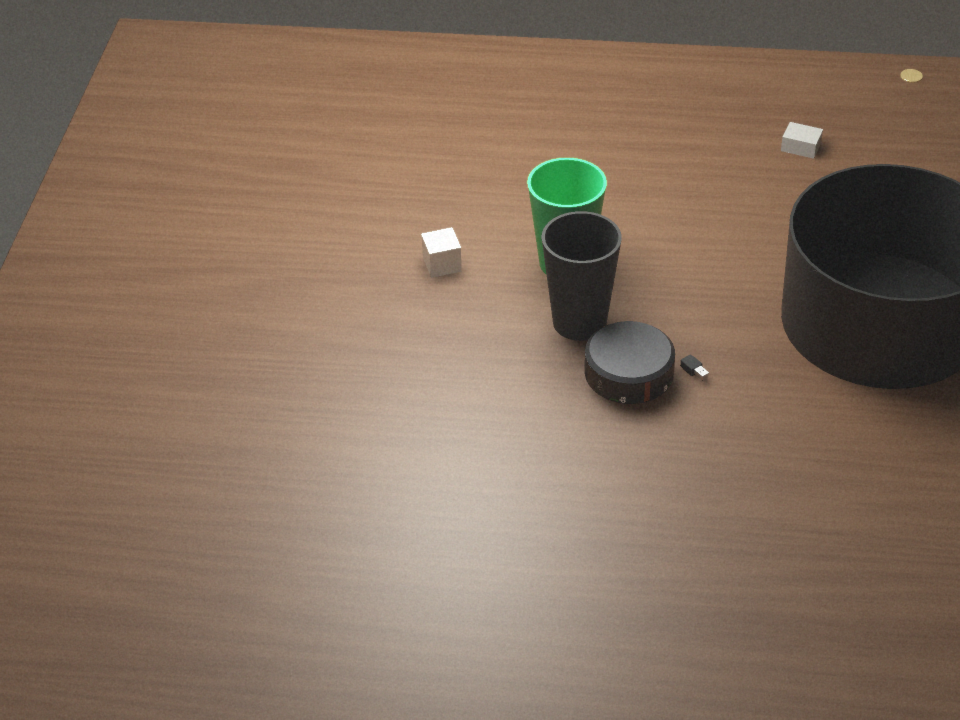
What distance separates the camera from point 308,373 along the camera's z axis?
1697mm

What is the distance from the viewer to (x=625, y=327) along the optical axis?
1.682 m

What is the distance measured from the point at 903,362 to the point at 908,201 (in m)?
0.194

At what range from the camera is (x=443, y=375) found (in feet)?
5.548

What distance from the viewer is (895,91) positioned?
2.005m

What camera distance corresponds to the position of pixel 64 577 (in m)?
1.523

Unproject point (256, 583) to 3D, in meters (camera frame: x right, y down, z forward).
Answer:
(-0.192, 0.192, 1.513)

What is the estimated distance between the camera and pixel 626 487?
1582 mm

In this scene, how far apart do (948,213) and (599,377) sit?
39.2 centimetres

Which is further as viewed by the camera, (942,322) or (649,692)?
(942,322)

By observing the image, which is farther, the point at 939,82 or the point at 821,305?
the point at 939,82

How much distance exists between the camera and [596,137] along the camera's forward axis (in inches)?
77.02

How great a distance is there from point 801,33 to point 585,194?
208.3 cm

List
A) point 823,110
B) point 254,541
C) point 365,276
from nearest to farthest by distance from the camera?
1. point 254,541
2. point 365,276
3. point 823,110

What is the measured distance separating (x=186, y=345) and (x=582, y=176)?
428 millimetres

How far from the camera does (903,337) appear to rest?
161.5 cm

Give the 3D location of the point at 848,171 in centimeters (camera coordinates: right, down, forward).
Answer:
(36.0, -18.4, 172.1)
